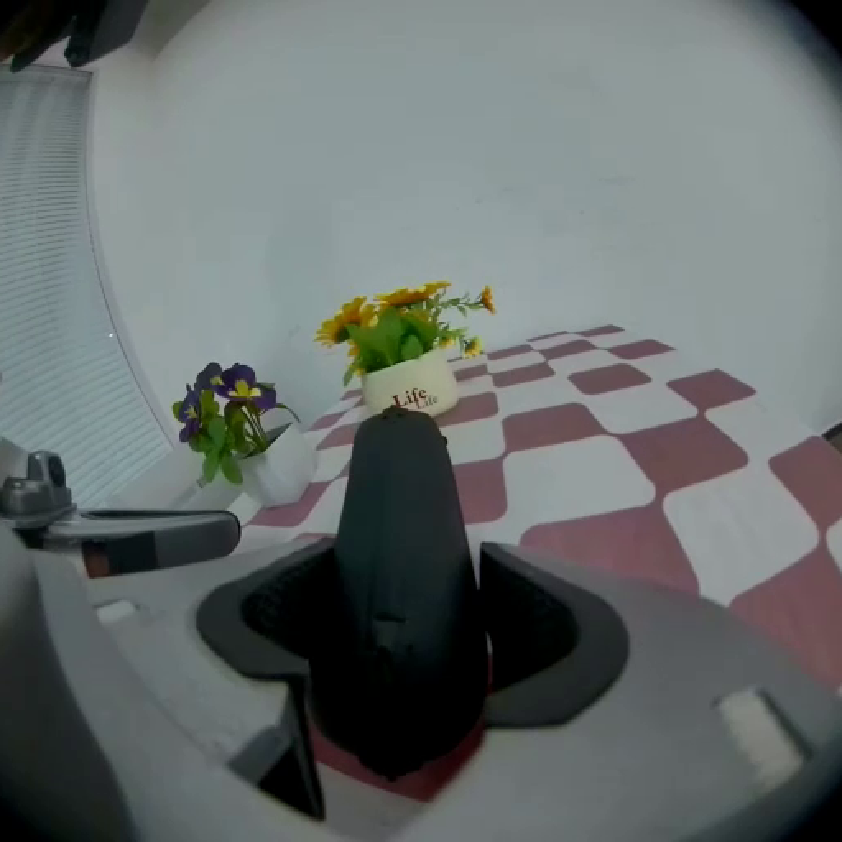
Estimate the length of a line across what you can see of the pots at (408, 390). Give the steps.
Actual size ≈ 11.3 cm
Endpoints: (365, 405), (452, 375)
Apparent size = √((452 − 365)² + (405 − 375)²) = 92 px
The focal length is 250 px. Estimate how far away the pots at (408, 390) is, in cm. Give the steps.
Depth = focal length × actual size ÷ apparent size = 250 × 11.3 ÷ 92 = 30.7 cm
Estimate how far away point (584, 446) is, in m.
0.17
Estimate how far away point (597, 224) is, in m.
0.36
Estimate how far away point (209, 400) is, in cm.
17.8
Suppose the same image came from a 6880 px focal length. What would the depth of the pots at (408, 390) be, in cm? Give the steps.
Depth = focal length × actual size ÷ apparent size = 6880 × 11.3 ÷ 92 = 845.0 cm
